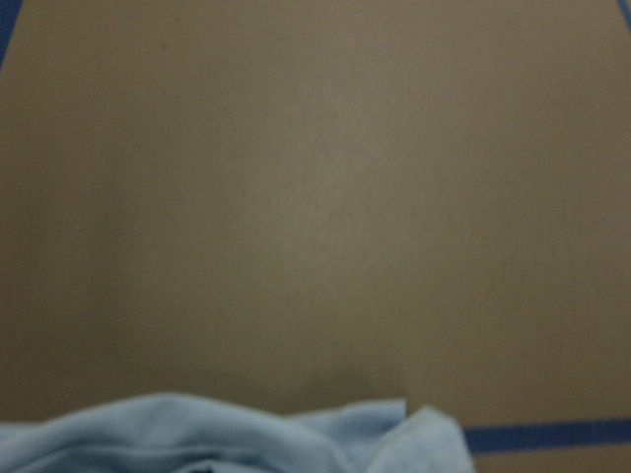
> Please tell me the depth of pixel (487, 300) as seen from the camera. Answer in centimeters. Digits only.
21.4
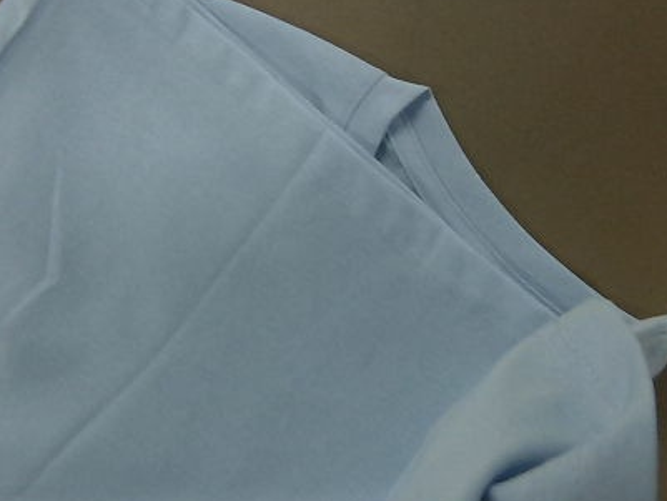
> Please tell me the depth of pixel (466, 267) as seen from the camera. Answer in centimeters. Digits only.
31.5
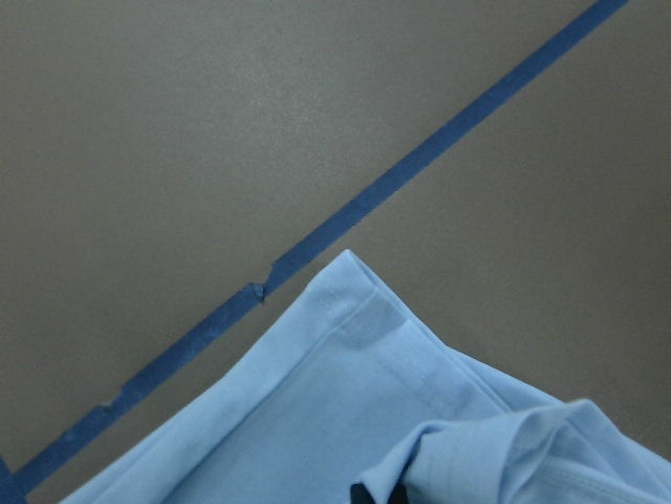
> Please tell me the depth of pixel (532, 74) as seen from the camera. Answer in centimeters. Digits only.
23.0
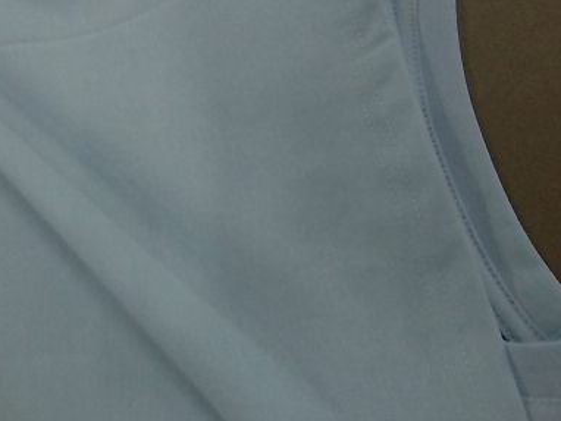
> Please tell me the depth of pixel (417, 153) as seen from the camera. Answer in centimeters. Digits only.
25.4
